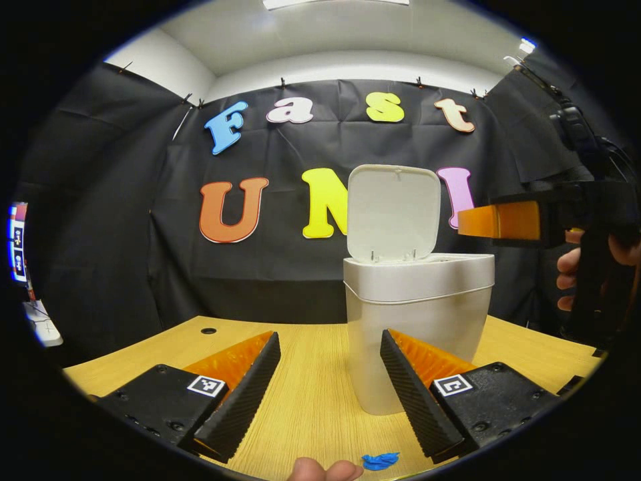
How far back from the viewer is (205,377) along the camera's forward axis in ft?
0.23

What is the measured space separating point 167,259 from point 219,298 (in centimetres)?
30.1

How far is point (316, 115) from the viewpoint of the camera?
2.650ft

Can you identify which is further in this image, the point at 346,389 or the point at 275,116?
the point at 275,116

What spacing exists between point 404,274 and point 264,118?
3.206ft

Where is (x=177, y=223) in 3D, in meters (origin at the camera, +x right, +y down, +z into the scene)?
(-0.573, -0.080, 0.711)

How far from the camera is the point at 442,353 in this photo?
0.10 meters

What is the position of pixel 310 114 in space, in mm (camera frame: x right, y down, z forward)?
(-55, -646, 810)

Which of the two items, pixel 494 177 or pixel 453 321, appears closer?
pixel 453 321

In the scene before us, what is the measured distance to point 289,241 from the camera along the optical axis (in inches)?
27.57

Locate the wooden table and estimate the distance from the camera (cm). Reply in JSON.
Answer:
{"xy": [311, 394], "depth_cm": 28.1}

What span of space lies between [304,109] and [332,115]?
0.450 feet

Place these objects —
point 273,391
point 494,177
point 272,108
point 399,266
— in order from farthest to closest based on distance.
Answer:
point 272,108
point 494,177
point 273,391
point 399,266

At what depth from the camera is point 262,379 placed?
9.7cm

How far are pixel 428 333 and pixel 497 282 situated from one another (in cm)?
74.1

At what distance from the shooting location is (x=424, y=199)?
359 mm

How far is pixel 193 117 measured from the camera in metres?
0.81

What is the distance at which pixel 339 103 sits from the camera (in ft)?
2.63
